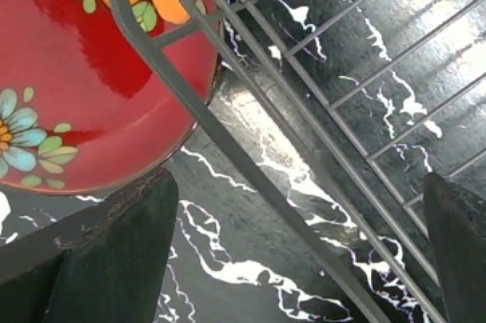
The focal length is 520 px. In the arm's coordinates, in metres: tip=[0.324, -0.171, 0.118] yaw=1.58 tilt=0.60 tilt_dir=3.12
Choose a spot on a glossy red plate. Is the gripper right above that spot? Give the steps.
Glossy red plate: pixel (11, 70)
Spot straight below the gripper: (300, 98)
Gap right in the picture ~ -0.135 m
Gap up in the picture ~ 0.012 m
Picture right, in the arm's axes = (cos(yaw), sin(yaw)) = (cos(1.58), sin(1.58)) = (-0.009, 1.000)
Picture up, in the arm's axes = (-sin(yaw), cos(yaw)) = (-1.000, -0.009)
Move = gap right * picture right + gap up * picture up = -0.135 * (-0.009, 1.000) + 0.012 * (-1.000, -0.009) = (-0.011, -0.135) m
Target = tip + move = (0.324, -0.171) + (-0.011, -0.135) = (0.313, -0.306) m
Distance to move = sqrt((-0.011)**2 + (-0.135)**2) = 0.135 m
Lined up (within 0.02 m)? 0.135 >= 0.02, so no
